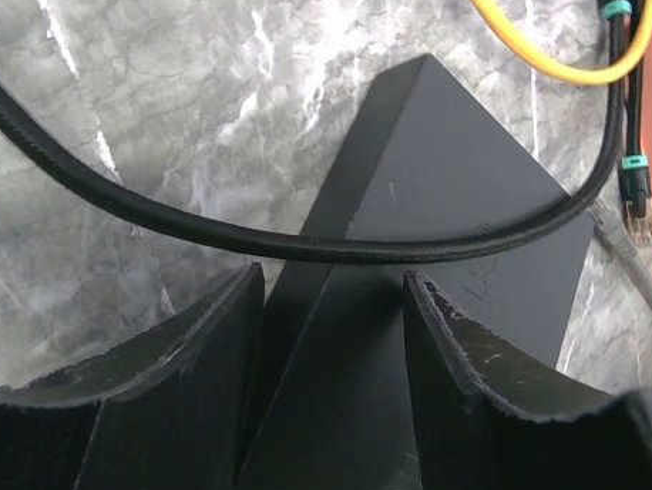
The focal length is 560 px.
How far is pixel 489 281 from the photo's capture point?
0.172 m

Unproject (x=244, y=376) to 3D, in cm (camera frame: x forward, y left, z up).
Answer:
(13.1, 1.9, -3.0)

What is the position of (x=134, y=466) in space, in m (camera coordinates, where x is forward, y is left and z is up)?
(0.069, 0.023, -0.026)

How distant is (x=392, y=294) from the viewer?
0.152 m

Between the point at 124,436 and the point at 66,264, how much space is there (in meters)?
0.077

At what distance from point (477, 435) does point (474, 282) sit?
0.112m

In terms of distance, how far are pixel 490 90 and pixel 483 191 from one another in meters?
0.062

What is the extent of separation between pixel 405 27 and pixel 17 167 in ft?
0.425

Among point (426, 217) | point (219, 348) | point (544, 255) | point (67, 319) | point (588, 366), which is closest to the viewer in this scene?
point (219, 348)

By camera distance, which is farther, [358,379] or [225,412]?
[358,379]

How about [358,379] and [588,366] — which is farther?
[588,366]

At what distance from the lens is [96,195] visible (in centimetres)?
13.1

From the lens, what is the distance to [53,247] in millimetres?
129

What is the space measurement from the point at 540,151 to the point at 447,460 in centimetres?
18.1

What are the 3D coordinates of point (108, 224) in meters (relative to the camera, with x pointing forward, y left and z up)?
(0.136, 0.052, 0.005)

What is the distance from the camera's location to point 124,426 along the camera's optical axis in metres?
0.065

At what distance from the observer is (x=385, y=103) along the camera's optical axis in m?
0.166

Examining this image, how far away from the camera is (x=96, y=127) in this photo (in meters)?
0.134

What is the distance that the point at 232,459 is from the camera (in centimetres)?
12.2

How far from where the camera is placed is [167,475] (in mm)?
80

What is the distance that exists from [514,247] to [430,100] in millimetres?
54

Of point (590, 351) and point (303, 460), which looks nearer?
point (303, 460)

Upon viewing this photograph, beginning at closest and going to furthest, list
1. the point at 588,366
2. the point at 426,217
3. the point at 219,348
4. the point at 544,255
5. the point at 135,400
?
the point at 135,400 → the point at 219,348 → the point at 426,217 → the point at 544,255 → the point at 588,366
